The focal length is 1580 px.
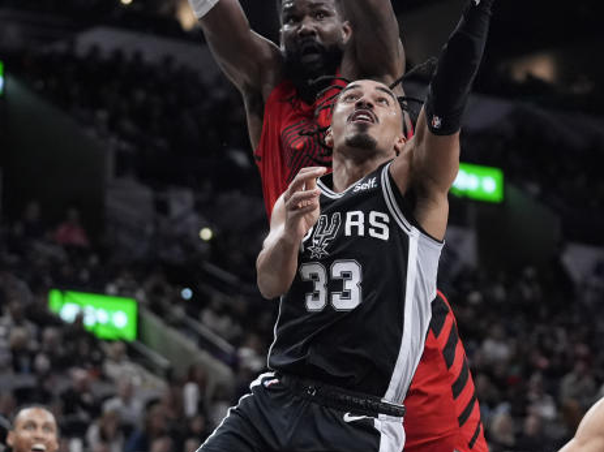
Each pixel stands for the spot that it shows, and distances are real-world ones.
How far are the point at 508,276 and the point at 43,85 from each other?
994 cm

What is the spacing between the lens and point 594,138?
35.8m

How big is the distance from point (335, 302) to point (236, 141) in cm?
2368

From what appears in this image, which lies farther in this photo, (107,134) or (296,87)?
(107,134)

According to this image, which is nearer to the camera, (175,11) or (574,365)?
(574,365)

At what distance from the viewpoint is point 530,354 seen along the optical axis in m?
24.2

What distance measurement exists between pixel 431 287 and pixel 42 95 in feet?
74.6

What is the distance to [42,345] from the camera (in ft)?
59.2

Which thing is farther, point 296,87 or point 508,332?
point 508,332

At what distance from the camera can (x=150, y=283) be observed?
2323cm

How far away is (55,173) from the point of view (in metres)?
27.5

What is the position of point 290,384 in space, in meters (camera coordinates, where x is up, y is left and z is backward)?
(-0.53, 0.04, -5.30)

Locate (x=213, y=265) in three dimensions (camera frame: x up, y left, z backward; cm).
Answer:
(-63, 142, -2551)

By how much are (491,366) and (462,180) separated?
999 centimetres

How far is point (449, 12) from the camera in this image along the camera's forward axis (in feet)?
118

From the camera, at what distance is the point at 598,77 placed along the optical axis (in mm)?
39356

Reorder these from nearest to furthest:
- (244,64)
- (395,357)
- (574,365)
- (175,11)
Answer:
1. (395,357)
2. (244,64)
3. (574,365)
4. (175,11)

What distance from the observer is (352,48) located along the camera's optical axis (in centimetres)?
604

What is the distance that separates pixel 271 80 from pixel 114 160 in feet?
70.1

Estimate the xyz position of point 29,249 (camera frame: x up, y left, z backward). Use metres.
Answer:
(-0.34, 3.89, -22.81)

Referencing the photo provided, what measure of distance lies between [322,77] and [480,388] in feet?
51.2

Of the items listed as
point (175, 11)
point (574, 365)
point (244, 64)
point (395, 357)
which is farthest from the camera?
point (175, 11)

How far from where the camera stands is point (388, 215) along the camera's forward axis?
209 inches
